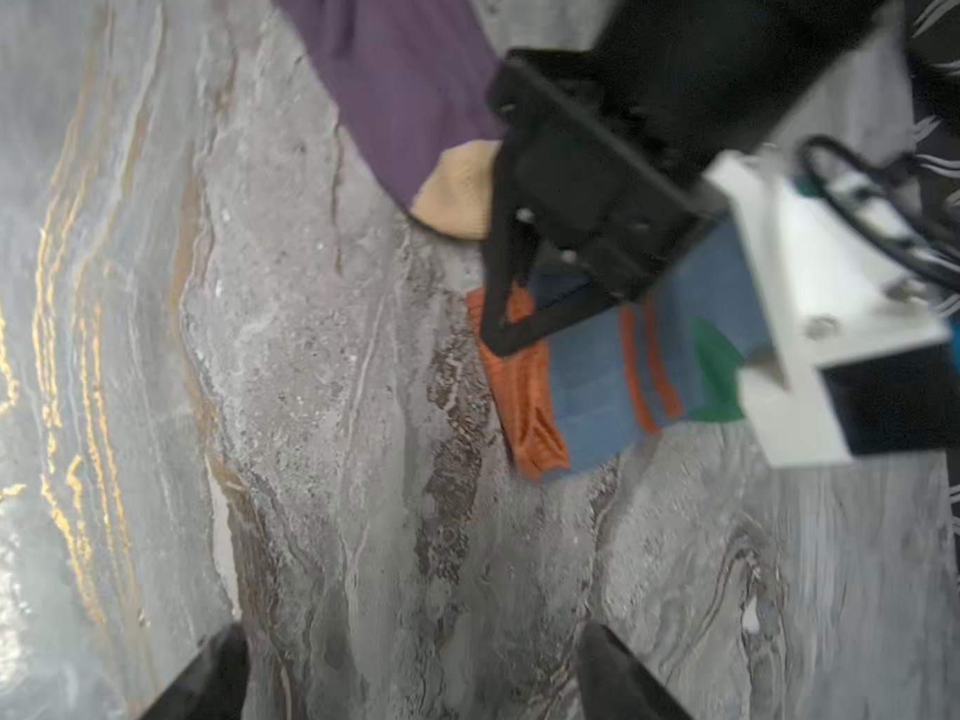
Input: Splitting the image with a vertical line between the purple sock @ (404, 76) and the blue sock @ (592, 395), is the purple sock @ (404, 76) in the right or left part?
A) left
B) right
Output: A) left
Input: If crop_x is updated from the blue sock @ (592, 395)'s center x to the purple sock @ (404, 76)'s center x, does the crop move toward the right or left?
A) left
B) right
Output: A) left
